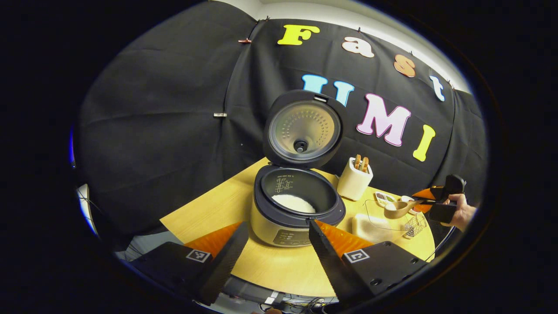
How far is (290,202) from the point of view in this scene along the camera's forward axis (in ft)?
1.429

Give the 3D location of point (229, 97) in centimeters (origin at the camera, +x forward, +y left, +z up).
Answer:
(84.4, 35.3, 49.1)

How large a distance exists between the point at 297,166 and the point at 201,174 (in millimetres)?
759

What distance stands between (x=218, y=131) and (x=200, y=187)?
19.04 inches

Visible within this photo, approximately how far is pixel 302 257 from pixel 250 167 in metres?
0.552

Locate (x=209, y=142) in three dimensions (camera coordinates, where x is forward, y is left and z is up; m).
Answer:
(0.870, 0.479, 0.131)

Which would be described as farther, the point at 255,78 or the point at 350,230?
the point at 255,78

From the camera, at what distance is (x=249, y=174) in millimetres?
656

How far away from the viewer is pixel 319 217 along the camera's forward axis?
0.267 meters

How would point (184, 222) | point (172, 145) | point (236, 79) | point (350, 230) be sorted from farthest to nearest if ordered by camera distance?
point (236, 79)
point (172, 145)
point (350, 230)
point (184, 222)

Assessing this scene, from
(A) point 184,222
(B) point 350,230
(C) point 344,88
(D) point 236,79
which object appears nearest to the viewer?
(A) point 184,222

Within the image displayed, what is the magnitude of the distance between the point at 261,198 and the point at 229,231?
0.175 m

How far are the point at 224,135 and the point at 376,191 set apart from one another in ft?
3.673

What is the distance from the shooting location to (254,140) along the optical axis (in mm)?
937

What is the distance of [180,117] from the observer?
60.2 cm

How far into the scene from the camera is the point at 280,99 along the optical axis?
1.026 ft

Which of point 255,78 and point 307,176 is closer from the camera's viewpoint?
point 307,176

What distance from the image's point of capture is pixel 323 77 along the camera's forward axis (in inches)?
28.03

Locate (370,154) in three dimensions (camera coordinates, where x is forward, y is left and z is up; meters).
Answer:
(0.767, -0.592, 0.036)

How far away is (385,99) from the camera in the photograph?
63.5 centimetres

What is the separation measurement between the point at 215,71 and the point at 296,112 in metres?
0.751

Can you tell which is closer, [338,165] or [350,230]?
[350,230]

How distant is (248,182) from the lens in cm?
59.1
